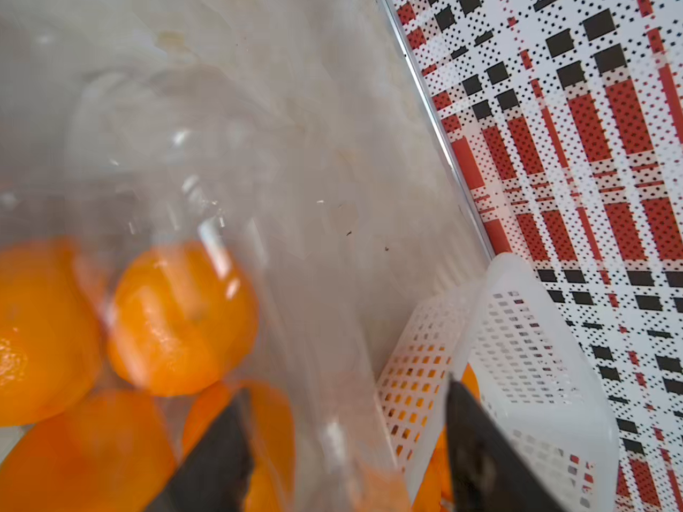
Input: To move the white basket near (543,398) toward the middle of the image, do I slide it left or right? Return JSON.
Output: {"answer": "left"}
Input: If this photo were flipped horizontally, would the orange near (8,361) appear on the right or left side of the gripper? Return JSON.
Output: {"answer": "right"}
